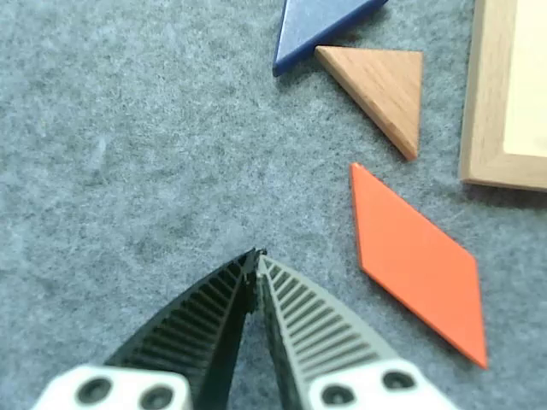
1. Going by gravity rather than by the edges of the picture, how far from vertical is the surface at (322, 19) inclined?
approx. 87 deg
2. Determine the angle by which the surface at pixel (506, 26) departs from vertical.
approx. 85 deg
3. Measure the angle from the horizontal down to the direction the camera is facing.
approx. 86 deg
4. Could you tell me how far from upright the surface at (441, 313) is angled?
approx. 89 deg
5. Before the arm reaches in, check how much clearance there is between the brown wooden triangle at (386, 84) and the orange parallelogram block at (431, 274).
approx. 1.2 cm
